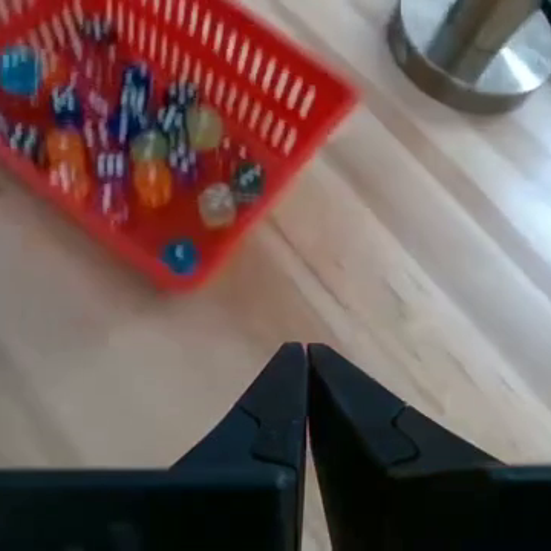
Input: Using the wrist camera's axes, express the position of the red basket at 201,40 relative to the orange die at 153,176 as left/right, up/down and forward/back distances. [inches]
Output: 0.8 right, 2.5 up, 0.2 forward
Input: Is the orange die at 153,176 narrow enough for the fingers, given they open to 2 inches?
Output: yes
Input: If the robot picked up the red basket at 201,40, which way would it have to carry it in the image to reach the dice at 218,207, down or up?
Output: down
